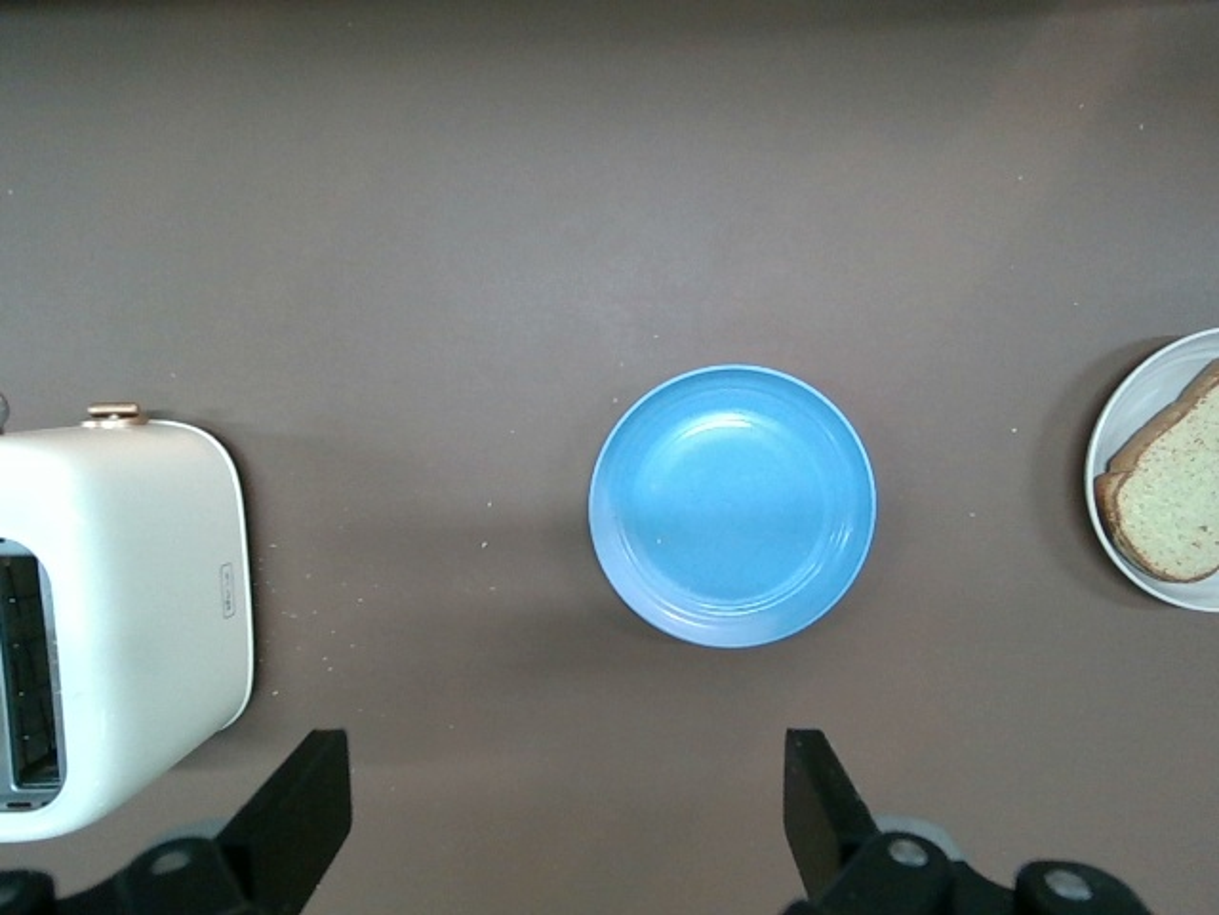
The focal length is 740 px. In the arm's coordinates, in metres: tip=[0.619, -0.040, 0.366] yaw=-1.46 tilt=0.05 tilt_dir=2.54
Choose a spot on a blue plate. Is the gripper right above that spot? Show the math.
Blue plate: at (734, 487)
Where the gripper would land: (619, 488)
Offset right in the picture ~ 0.082 m
Offset up in the picture ~ -0.001 m
Picture right, in the arm's axes = (cos(yaw), sin(yaw)) = (cos(-1.46), sin(-1.46)) = (0.111, -0.994)
Picture up, in the arm's axes = (-sin(yaw), cos(yaw)) = (0.994, 0.111)
Move = offset right * picture right + offset up * picture up = 0.082 * (0.111, -0.994) + (-0.001) * (0.994, 0.111) = (0.008, -0.082) m
New position = tip + move = (0.619, -0.040) + (0.008, -0.082) = (0.627, -0.122) m
Length of the move = sqrt(0.008**2 + (-0.082)**2) = 0.082 m
Lined up (within 0.02 m)? 0.082 >= 0.02, so no
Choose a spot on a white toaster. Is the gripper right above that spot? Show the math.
White toaster: at (124, 567)
Where the gripper would land: (619, 488)
Offset right in the picture ~ -0.271 m
Offset up in the picture ~ -0.019 m
Picture right, in the arm's axes = (cos(yaw), sin(yaw)) = (cos(-1.46), sin(-1.46)) = (0.111, -0.994)
Picture up, in the arm's axes = (-sin(yaw), cos(yaw)) = (0.994, 0.111)
Move = offset right * picture right + offset up * picture up = -0.271 * (0.111, -0.994) + (-0.019) * (0.994, 0.111) = (-0.049, 0.267) m
New position = tip + move = (0.619, -0.040) + (-0.049, 0.267) = (0.570, 0.227) m
Length of the move = sqrt((-0.049)**2 + 0.267**2) = 0.271 m
Lined up (within 0.02 m)? 0.271 >= 0.02, so no
